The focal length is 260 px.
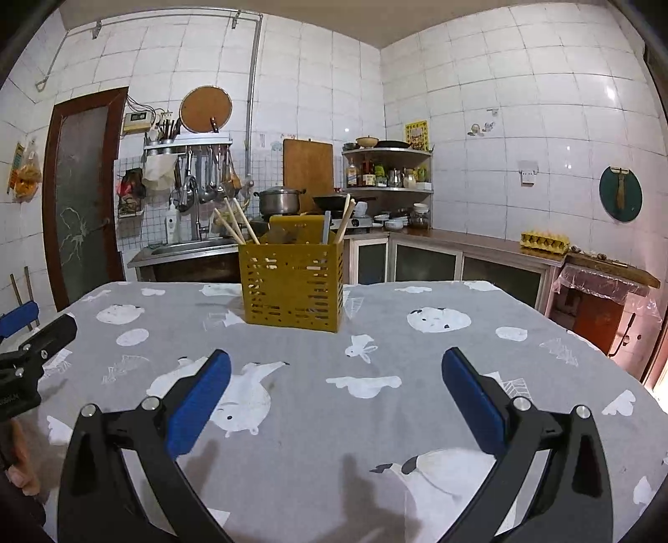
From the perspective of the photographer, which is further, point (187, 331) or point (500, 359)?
point (187, 331)

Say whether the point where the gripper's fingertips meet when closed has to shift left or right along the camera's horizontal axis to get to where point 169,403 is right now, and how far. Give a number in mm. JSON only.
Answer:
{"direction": "left", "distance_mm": 55}

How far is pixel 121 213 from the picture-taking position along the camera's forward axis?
1057 millimetres

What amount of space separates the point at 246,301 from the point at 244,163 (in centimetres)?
151.0

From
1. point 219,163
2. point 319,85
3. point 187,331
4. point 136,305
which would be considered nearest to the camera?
point 187,331

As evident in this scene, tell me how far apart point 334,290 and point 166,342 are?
0.265 meters

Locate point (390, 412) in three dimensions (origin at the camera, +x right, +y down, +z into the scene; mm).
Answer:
(52, 129, 211)

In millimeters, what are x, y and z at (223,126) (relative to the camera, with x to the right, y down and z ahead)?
(-753, -1002, 1423)

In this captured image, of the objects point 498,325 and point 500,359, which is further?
point 498,325

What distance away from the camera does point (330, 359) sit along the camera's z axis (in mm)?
303

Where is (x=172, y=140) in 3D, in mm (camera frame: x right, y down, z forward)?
(-1003, -822, 1195)

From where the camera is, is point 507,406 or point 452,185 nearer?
point 507,406

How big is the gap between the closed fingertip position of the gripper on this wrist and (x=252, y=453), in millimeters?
129

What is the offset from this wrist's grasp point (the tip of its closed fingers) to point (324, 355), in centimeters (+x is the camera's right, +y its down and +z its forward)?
(-1.5, 6.5, 18.2)

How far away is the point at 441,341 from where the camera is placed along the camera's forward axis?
331 mm

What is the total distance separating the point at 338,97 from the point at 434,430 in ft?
7.748

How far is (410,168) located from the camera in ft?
6.584

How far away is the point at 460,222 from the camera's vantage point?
1793 mm

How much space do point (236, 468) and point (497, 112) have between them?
2.139 m

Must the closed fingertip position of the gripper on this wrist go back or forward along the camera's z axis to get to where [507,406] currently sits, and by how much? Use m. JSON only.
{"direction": "back", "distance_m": 0.069}

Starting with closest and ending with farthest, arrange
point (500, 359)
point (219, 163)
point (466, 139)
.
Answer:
point (500, 359), point (219, 163), point (466, 139)

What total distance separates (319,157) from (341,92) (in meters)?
0.712

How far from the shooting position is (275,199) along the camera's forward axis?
1.398 metres

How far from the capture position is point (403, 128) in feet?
6.673

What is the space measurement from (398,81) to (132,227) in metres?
2.552

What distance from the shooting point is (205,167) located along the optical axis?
1395 mm

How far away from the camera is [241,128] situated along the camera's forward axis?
1.495m
